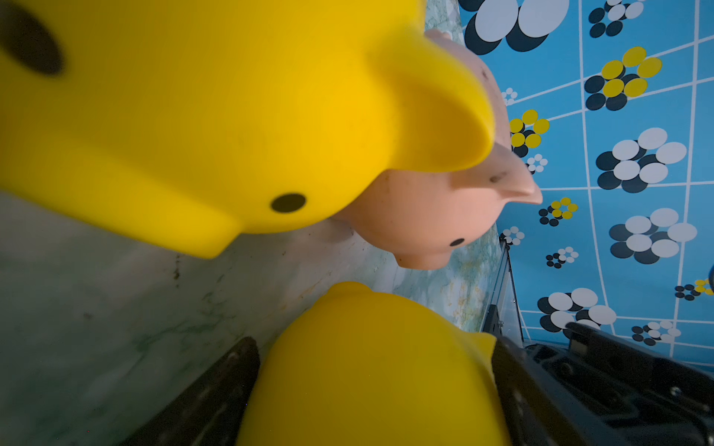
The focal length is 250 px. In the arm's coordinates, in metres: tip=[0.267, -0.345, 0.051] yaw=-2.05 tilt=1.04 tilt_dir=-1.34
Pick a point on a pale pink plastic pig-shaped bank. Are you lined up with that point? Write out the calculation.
Pale pink plastic pig-shaped bank: pixel (420, 214)
Spot straight below the gripper: (368, 351)
Gap right in the image ≈ 0.017 m
Gap up in the image ≈ 0.049 m
Image right, in the arm's axes = (cos(yaw), sin(yaw)) = (cos(-2.05), sin(-2.05)) = (-0.461, -0.887)
Image up, in the arm's axes = (-sin(yaw), cos(yaw)) = (0.887, -0.461)
Move = gap right · image right + gap up · image up = 0.017 · (-0.461, -0.887) + 0.049 · (0.887, -0.461) = (0.036, -0.038) m
Goal = tip + move = (0.267, -0.345) + (0.036, -0.038) = (0.303, -0.383) m
Length of the move = √(0.036² + (-0.038)²) = 0.052 m
Lined up (within 0.02 m)? 0.052 ≥ 0.02, so no
